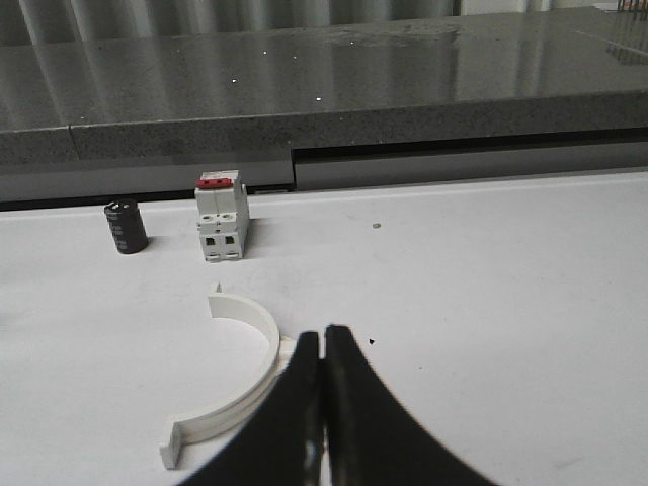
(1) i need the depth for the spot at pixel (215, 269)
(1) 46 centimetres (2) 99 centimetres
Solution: (1) 46 centimetres
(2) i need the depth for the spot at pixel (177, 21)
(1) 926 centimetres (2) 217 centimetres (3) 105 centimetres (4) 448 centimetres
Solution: (3) 105 centimetres
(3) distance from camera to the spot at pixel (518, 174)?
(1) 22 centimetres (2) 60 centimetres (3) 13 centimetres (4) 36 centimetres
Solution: (2) 60 centimetres
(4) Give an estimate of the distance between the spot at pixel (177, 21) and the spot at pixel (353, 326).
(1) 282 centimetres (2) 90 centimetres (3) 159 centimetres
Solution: (2) 90 centimetres
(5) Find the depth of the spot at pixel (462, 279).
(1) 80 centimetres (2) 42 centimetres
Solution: (2) 42 centimetres
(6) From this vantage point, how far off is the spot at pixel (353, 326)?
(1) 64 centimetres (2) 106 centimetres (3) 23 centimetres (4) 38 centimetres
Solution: (4) 38 centimetres
